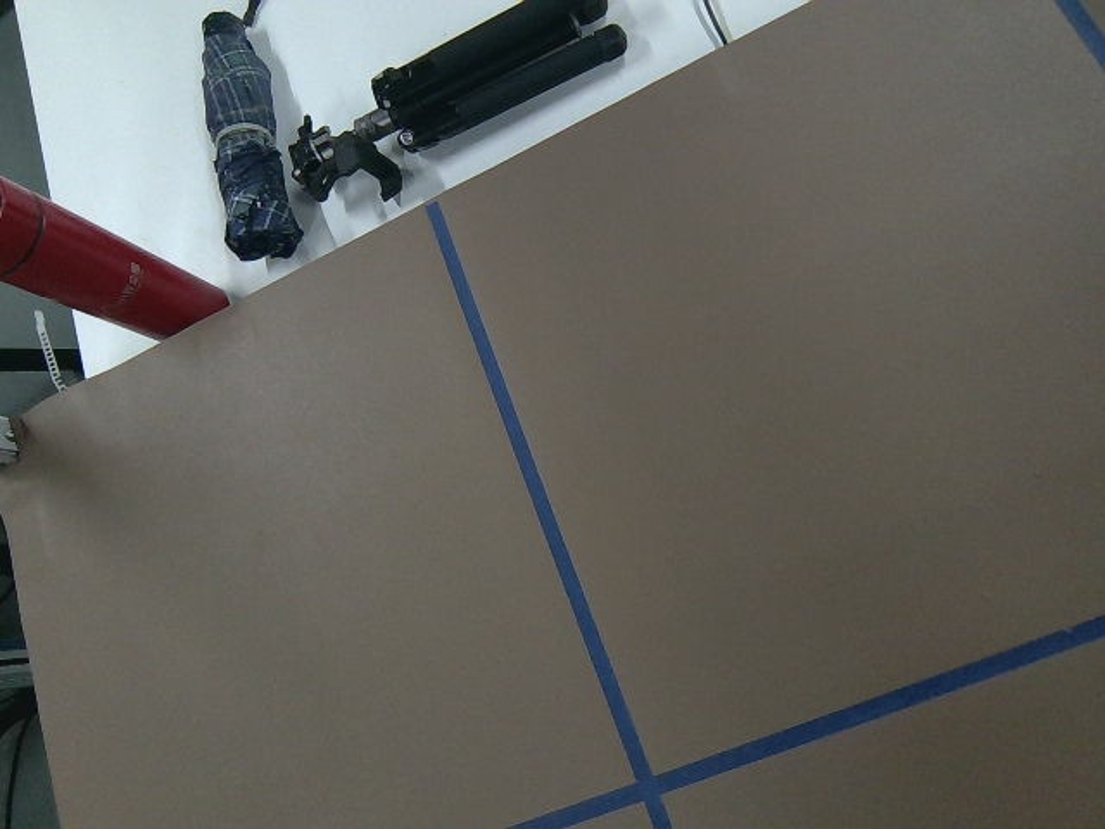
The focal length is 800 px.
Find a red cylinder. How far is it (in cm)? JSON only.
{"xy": [59, 258], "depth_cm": 54.7}
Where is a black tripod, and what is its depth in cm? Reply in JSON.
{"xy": [527, 50], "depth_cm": 63.6}
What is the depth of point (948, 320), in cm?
45.2
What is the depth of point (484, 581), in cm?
50.1
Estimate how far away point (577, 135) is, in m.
0.540
